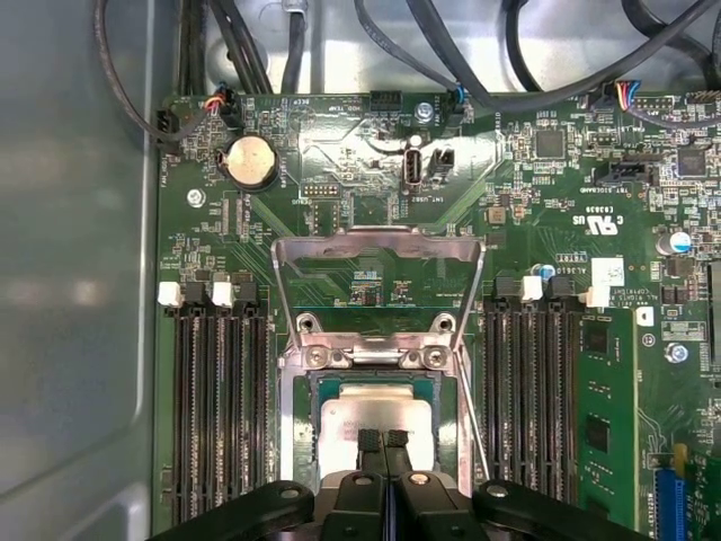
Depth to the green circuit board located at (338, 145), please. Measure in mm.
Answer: Looks like 185 millimeters.
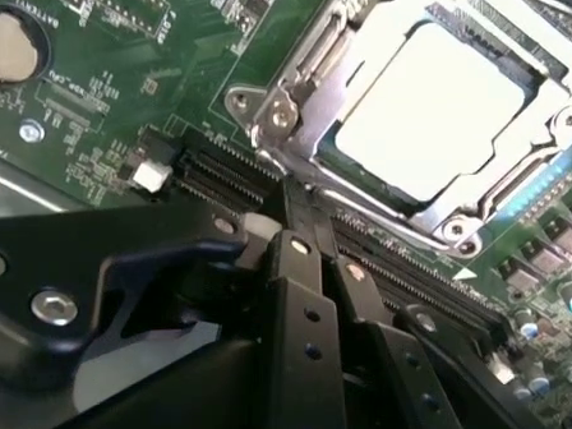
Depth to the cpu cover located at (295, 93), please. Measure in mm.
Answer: Looks like 149 millimeters.
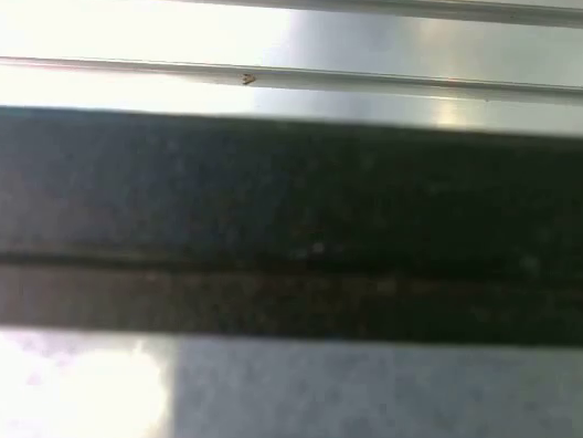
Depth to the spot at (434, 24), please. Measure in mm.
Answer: Looks like 209 millimeters.
